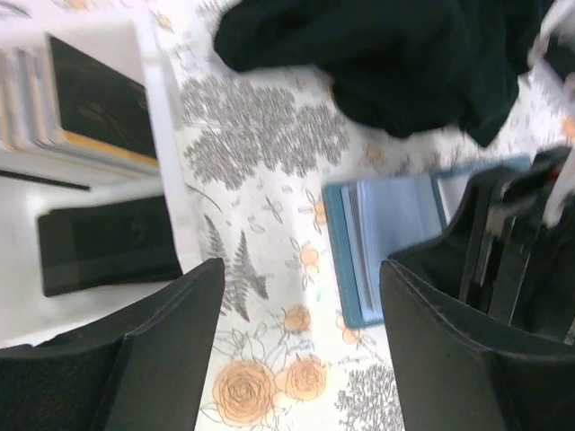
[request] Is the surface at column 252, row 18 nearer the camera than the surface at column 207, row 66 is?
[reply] yes
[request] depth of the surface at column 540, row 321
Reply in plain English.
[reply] 14.8cm from the camera.
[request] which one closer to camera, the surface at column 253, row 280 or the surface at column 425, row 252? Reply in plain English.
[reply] The surface at column 425, row 252 is nearer the lens.
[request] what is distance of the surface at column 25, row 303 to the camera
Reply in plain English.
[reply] The camera is 23.9cm from the surface at column 25, row 303.
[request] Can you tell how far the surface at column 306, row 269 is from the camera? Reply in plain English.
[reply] Roughly 27.1cm from the viewpoint.
